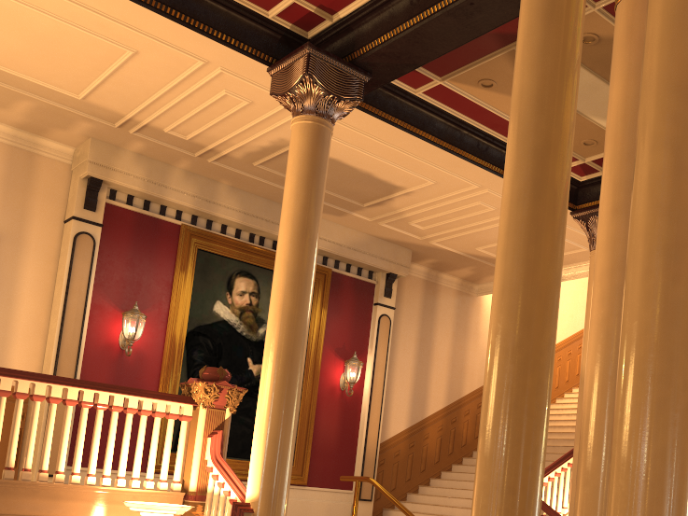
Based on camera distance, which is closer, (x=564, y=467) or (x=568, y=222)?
(x=564, y=467)

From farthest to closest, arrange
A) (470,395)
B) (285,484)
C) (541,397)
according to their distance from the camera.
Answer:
(470,395) > (285,484) > (541,397)

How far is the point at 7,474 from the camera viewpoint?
22.0ft

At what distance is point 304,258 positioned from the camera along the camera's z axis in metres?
7.06

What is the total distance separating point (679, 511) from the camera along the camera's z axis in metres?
3.07

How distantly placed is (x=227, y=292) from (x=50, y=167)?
8.96 ft

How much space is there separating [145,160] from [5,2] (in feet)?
10.8

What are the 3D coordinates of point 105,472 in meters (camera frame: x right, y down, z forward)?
(-2.05, 1.87, 7.14)

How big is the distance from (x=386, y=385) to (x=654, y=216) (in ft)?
35.1

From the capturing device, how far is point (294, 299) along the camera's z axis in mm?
6952

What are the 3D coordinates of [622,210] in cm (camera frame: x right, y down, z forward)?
(159, -28, 466)

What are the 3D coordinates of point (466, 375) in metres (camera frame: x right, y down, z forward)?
(2.30, 2.17, 15.01)

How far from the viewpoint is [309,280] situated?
7.06 meters

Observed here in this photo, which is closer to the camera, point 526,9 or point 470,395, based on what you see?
point 526,9

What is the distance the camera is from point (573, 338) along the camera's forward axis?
17.0m

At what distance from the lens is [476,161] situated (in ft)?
30.0

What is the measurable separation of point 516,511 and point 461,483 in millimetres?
10145

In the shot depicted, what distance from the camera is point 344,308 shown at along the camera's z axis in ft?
43.7

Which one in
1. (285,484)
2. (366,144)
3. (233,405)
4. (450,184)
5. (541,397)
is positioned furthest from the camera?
(450,184)

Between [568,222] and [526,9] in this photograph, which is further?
[568,222]

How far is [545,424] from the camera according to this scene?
3.88m

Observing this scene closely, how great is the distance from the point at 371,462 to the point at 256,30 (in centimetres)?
757

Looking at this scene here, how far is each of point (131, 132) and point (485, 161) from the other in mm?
4371
